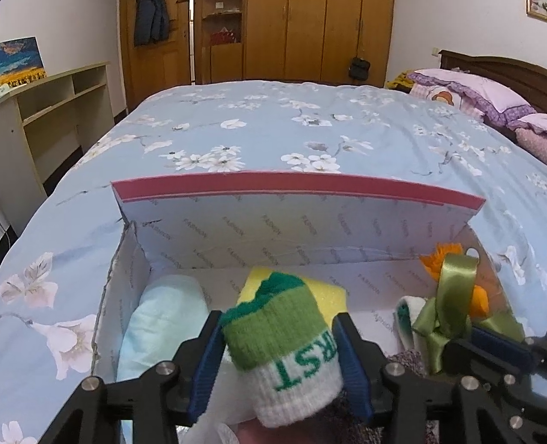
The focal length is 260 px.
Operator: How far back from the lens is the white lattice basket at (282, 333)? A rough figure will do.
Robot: No white lattice basket in this image
Operator: I wonder if point (81, 114) is further away from the camera than point (405, 131).
Robot: Yes
Operator: Find an open cardboard box and give the pixel.
Robot: (288, 185)
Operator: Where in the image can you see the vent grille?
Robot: Vent grille not visible
Operator: Is the floral bedspread at (288, 129) less than 30 cm away from where the picture was taken?
Robot: No
Operator: Where in the image do you see the green-and-white knit sock, and how far from the camera (in cm)?
Robot: (284, 356), 9 cm
